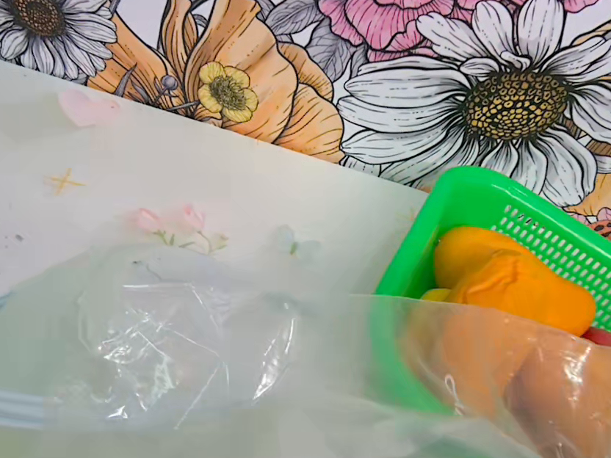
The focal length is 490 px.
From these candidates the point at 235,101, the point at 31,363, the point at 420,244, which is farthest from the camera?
the point at 235,101

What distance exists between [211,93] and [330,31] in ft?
0.432

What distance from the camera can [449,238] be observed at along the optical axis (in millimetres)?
437

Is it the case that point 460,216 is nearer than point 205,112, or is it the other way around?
point 460,216

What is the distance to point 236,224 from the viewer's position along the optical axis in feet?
1.467

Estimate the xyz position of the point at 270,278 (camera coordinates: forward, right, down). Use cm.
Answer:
(41.8, -2.7, 3.9)

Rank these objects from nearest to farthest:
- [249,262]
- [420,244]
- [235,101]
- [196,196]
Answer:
[420,244], [249,262], [196,196], [235,101]

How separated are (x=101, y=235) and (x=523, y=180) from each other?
441 mm

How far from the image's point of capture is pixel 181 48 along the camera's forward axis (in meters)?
0.472

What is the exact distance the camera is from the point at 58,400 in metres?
0.312

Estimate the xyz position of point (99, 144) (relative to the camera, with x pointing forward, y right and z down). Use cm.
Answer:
(46.2, -17.8, -6.9)

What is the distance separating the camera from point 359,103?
49.7 centimetres

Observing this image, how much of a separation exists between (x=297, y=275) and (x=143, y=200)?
0.141 m

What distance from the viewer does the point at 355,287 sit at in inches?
17.23

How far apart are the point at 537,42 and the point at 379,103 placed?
15.6 cm

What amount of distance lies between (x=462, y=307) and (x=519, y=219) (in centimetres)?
13.6

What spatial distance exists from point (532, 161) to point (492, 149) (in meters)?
0.052

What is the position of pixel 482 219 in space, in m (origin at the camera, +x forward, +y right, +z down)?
(0.455, 0.170, -0.008)

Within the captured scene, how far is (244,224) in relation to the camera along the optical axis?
45.0 centimetres

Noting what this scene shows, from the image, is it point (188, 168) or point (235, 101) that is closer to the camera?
point (188, 168)

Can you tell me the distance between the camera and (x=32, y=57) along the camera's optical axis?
1.606 ft

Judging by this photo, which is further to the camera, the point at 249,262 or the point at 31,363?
the point at 249,262

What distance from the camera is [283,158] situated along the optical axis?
52.5 centimetres
